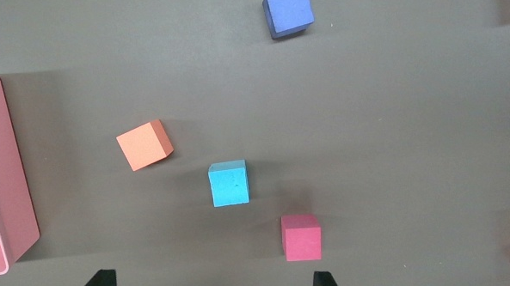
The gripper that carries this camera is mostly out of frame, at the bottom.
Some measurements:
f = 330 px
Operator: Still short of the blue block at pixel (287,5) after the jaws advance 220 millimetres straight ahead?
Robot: Yep
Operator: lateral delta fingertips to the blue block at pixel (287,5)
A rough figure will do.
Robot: Right 8 centimetres
